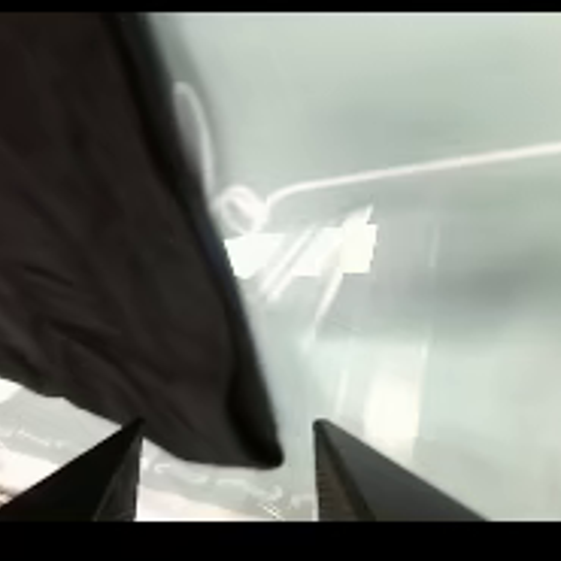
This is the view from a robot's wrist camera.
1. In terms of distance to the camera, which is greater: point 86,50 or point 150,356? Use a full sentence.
Of point 86,50 and point 150,356, the more remote from the camera is point 150,356.
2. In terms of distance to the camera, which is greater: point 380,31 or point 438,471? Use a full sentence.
Of point 380,31 and point 438,471, the more remote from the camera is point 438,471.
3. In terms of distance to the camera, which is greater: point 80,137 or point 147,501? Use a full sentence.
Of point 80,137 and point 147,501, the more remote from the camera is point 147,501.
